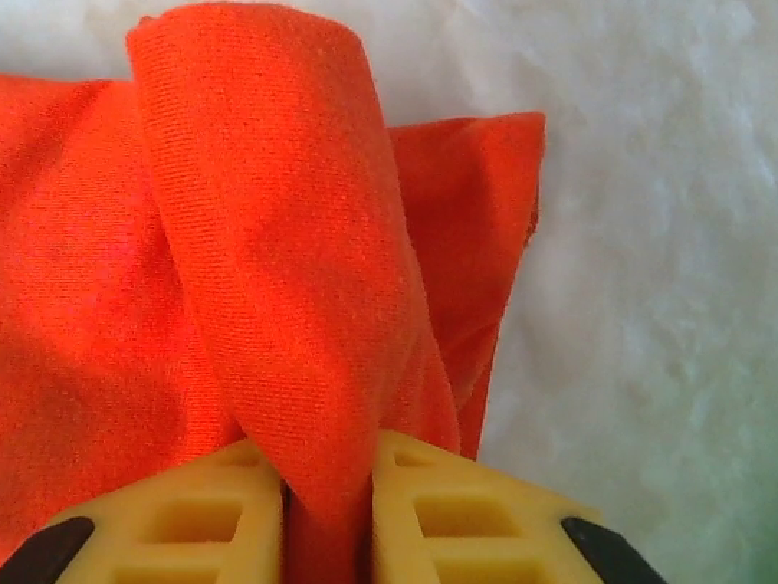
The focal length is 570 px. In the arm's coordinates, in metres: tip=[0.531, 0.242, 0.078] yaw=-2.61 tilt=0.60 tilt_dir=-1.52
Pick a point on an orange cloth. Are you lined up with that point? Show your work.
Orange cloth: pixel (250, 302)
Where the gripper would land if lowered vertically: (258, 393)
Gap right in the picture ≈ -0.016 m
Gap up in the picture ≈ 0.027 m
Picture right, in the arm's axes = (cos(yaw), sin(yaw)) = (cos(-2.61), sin(-2.61)) = (-0.862, -0.507)
Picture up, in the arm's axes = (-sin(yaw), cos(yaw)) = (0.507, -0.862)
Move = gap right × picture right + gap up × picture up = -0.016 × (-0.862, -0.507) + 0.027 × (0.507, -0.862) = (0.027, -0.015) m
New position = tip + move = (0.531, 0.242) + (0.027, -0.015) = (0.558, 0.227) m
Distance to move = √(0.027² + (-0.015)²) = 0.031 m
Lined up (within 0.02 m)? 0.031 ≥ 0.02, so no
